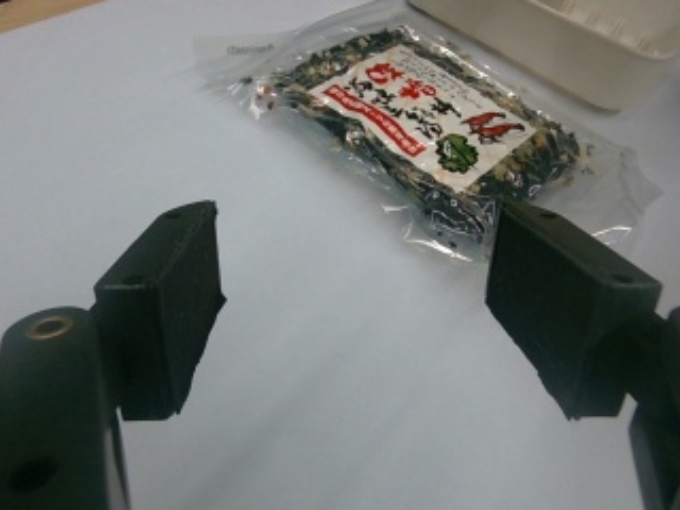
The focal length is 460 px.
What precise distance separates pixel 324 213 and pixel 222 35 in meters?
0.188

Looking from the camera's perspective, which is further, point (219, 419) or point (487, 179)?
point (487, 179)

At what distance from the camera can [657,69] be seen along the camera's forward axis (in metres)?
0.318

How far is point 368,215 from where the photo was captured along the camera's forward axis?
0.261 m

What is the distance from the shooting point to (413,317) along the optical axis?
0.227 m

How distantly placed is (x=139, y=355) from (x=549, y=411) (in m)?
0.193

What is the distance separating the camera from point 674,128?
0.361 meters

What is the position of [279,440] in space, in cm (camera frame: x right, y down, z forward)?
(-2.4, 7.5, 18.4)

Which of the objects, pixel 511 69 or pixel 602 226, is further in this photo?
pixel 511 69

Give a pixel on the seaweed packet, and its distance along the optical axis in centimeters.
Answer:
[430,128], 28.5 centimeters

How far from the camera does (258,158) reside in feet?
0.903

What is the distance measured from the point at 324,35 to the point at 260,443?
0.287m

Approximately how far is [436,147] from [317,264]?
106 mm

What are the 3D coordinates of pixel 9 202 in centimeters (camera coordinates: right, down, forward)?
(-17.0, -2.7, 23.1)

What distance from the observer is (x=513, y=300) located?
0.100 meters

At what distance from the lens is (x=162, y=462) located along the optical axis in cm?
17.3

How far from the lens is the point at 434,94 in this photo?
31.0 cm

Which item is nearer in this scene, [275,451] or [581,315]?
[581,315]
